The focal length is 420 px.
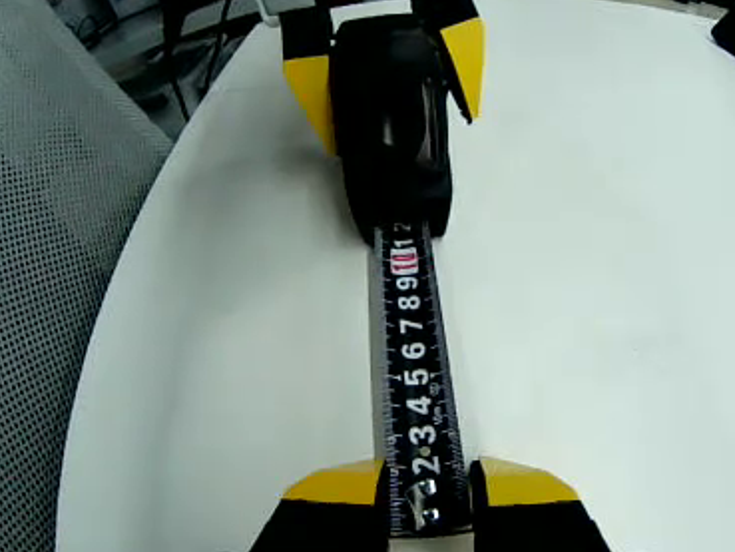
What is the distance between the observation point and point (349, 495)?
0.273 ft

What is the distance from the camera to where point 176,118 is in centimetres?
129.3

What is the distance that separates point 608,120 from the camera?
0.748 ft

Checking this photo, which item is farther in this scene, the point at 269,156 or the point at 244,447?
the point at 269,156

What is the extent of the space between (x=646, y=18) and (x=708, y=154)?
0.31 m

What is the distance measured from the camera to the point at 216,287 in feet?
0.61

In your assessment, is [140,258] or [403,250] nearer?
[403,250]

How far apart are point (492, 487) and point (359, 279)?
108 millimetres

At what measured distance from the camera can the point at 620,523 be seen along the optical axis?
10.0 centimetres

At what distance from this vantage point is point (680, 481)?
10.2cm

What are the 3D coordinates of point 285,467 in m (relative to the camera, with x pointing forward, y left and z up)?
(0.132, 0.029, -0.065)

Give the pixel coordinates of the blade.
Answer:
(405, 353)

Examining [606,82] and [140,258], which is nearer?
[140,258]

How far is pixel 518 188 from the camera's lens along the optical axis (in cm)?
19.7

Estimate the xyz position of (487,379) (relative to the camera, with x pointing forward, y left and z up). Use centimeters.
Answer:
(14.1, -4.1, -3.7)

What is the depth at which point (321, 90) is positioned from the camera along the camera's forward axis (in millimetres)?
171

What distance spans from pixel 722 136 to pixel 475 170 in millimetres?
197

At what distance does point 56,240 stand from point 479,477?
0.25 metres
